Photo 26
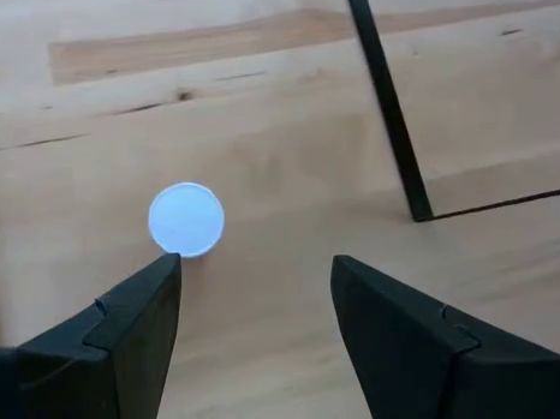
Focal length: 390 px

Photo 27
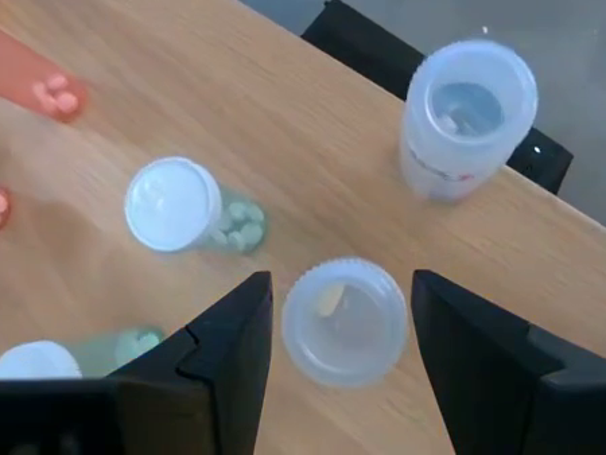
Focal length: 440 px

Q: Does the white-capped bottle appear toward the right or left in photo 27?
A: Right.
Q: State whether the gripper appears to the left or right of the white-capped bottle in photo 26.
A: Right.
